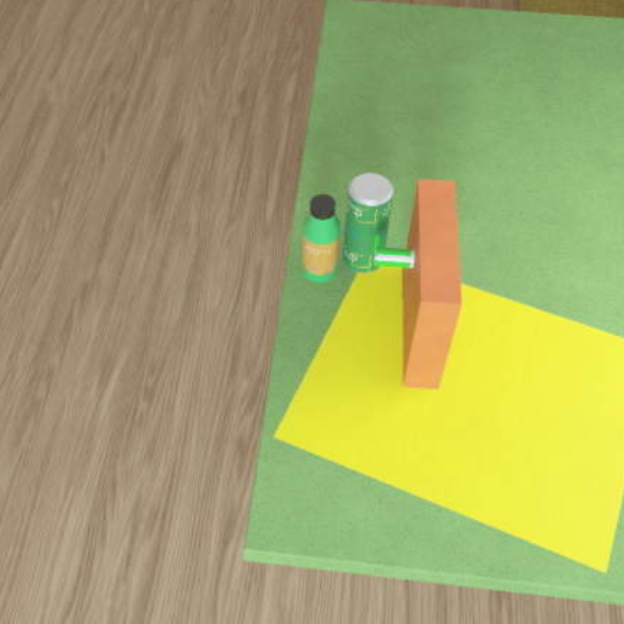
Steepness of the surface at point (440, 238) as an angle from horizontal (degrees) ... 0
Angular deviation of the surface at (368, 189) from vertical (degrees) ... 90
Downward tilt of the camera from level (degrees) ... 54
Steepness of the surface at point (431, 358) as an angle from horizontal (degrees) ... 90
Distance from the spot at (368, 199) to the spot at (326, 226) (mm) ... 60
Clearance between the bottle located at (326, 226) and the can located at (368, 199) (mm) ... 10
